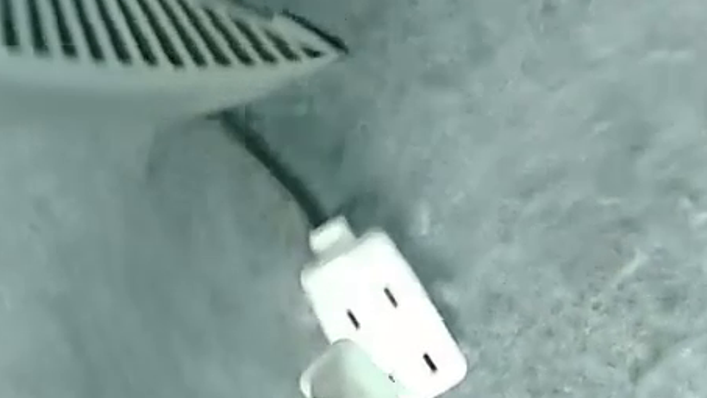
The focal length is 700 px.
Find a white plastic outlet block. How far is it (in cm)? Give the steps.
Position in the image: (381, 311)
Opposite edges: (328, 341), (421, 284)
Size in the image = √((421 - 328)² + (341 - 284)²) = 109 px
Physical size ≈ 3.1 cm
Distance from the camera = focal length × physical size / size in the image = 700 × 3.1 / 109 = 19.9 cm
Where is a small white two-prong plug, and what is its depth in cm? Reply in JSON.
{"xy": [347, 389], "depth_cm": 13.5}
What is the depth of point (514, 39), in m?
0.211
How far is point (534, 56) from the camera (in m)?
0.212
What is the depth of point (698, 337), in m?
0.220
